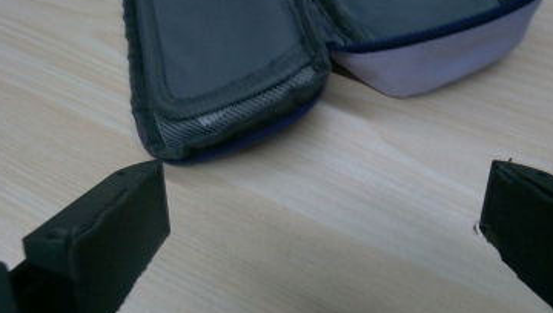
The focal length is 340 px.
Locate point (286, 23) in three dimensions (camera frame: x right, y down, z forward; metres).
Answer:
(0.005, -0.066, 0.164)

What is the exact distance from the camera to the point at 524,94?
0.571 feet

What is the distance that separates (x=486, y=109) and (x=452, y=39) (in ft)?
0.168

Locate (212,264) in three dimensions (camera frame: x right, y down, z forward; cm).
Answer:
(-2.7, 4.7, 14.6)

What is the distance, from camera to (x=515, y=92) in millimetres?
175

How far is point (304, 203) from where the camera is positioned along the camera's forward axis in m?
0.156

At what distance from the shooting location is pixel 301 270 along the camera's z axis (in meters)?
0.142

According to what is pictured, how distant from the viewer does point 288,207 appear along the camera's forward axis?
0.509ft

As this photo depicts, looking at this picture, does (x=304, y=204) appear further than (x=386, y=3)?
No

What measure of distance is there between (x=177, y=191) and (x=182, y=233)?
21mm

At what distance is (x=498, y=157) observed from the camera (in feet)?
0.521

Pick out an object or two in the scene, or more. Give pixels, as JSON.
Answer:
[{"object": "pouch", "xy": [223, 49]}]

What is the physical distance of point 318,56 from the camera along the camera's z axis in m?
0.153

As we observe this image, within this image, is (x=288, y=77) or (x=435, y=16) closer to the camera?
(x=288, y=77)

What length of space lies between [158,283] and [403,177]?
0.392 ft

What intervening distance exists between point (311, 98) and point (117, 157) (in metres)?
0.103

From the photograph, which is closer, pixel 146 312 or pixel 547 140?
pixel 146 312

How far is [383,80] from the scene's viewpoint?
16.7cm
